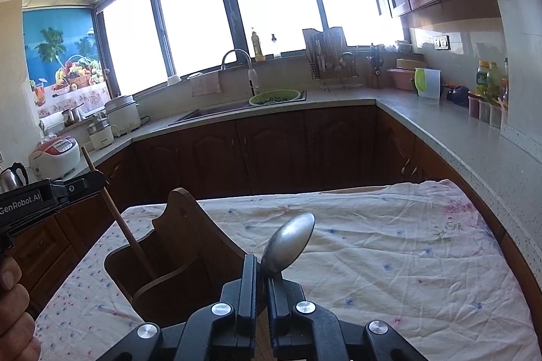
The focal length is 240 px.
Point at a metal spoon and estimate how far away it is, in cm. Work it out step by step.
Location: (292, 237)
Endpoints: (264, 272), (311, 214)
Span in the image = sqrt((311 - 264)^2 + (272 - 214)^2) = 75 px
Actual span ≈ 3.6 cm
Distance from the camera = focal length * actual span / span in the image = 240 * 3.6 / 75 = 11.5 cm
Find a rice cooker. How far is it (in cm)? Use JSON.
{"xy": [54, 158], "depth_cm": 87.2}
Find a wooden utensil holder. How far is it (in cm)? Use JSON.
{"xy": [192, 258], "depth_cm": 16.7}
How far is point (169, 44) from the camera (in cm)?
165.2
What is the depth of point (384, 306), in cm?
22.3
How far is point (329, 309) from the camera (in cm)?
24.2
